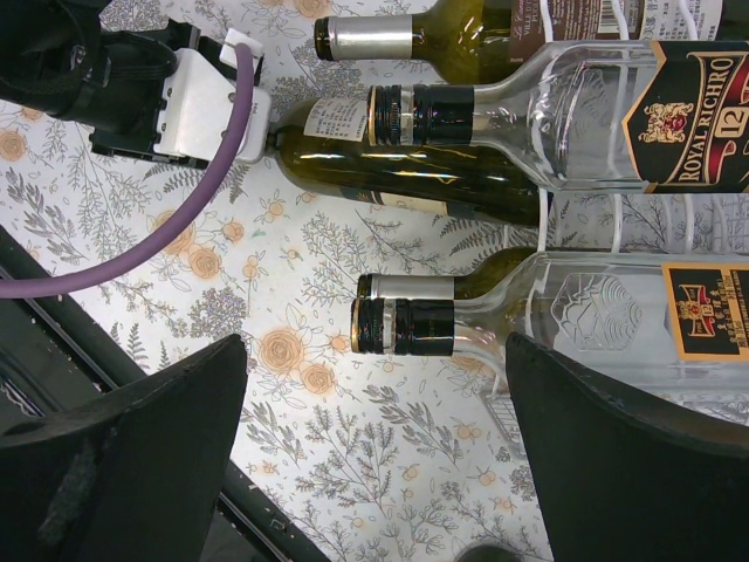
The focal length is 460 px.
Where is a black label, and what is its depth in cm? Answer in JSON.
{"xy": [685, 128], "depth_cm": 19.2}
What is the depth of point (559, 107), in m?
0.194
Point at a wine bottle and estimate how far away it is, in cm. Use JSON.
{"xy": [318, 143], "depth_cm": 32.5}
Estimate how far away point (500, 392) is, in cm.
39.8
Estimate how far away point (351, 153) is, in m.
0.318
